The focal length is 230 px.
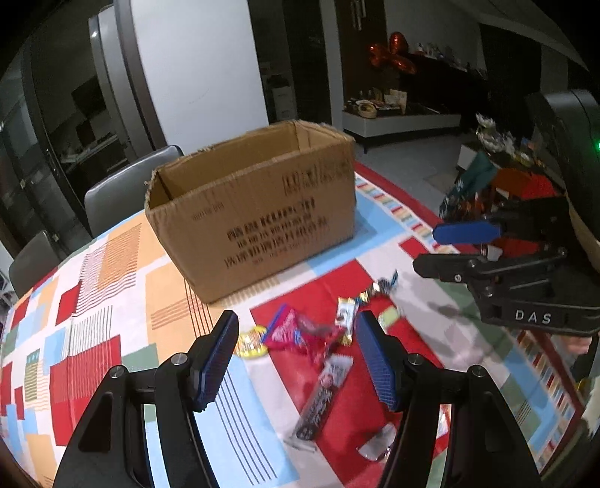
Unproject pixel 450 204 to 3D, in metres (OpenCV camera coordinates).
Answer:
(0.384, -0.129, 0.477)

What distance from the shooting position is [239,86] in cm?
97.9

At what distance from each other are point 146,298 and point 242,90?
3.918 feet

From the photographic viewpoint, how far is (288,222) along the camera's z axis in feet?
0.847

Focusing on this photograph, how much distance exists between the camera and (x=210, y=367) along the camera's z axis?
0.250 ft

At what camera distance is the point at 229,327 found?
10.4cm

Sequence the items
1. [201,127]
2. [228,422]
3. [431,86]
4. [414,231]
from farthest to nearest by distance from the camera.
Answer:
[431,86]
[201,127]
[414,231]
[228,422]

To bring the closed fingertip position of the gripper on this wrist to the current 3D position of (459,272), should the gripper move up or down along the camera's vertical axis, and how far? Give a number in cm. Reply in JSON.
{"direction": "up", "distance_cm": 2.4}

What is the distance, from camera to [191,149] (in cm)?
110.5

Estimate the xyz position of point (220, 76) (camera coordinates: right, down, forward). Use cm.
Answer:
(-40.6, -93.8, 89.4)

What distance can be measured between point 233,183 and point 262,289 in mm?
150

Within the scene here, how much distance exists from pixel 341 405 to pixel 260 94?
139.4cm

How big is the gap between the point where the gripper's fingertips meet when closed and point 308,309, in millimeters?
145

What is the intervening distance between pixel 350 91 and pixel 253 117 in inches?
58.42

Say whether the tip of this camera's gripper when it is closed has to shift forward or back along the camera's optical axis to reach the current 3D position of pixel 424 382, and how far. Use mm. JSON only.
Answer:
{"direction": "back", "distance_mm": 68}

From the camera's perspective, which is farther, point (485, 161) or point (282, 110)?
point (282, 110)

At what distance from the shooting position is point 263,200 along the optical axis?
0.224 m

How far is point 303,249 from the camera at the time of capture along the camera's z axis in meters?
0.298

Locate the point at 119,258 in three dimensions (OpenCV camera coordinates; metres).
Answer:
(-0.380, 0.006, 0.385)

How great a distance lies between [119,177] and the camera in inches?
19.32

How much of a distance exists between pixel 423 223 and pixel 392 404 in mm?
350

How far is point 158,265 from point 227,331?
333 mm

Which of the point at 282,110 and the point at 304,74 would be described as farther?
the point at 282,110

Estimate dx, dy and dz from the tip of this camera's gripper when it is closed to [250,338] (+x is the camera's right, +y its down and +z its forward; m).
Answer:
(-0.051, 0.056, 0.105)

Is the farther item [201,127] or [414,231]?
[201,127]

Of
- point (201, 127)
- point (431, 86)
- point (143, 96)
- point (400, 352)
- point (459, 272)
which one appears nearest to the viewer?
point (400, 352)

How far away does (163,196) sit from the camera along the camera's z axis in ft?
0.882
